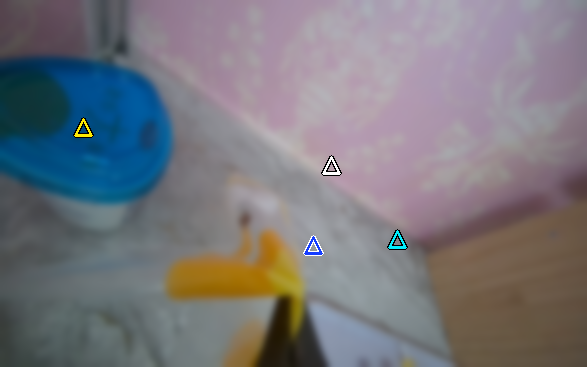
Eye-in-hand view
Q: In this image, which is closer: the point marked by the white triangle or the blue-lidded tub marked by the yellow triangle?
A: the blue-lidded tub marked by the yellow triangle
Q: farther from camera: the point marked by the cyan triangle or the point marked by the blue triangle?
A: the point marked by the cyan triangle
